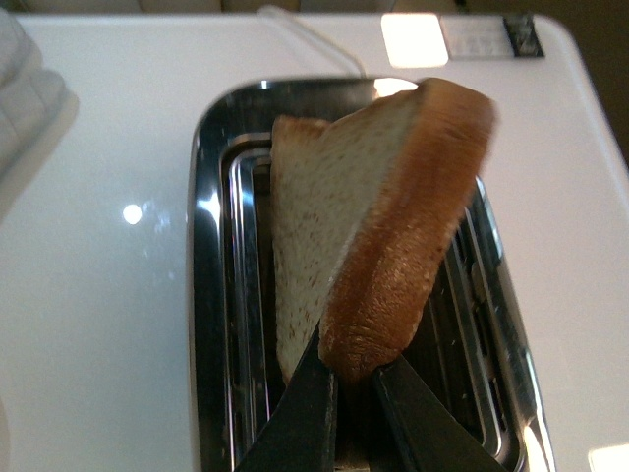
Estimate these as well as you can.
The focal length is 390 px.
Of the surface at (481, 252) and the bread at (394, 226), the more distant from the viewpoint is the surface at (481, 252).
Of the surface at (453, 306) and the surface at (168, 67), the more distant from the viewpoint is the surface at (168, 67).
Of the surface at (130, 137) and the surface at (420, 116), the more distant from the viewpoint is the surface at (130, 137).
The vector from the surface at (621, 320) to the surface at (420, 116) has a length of 44.8 cm.
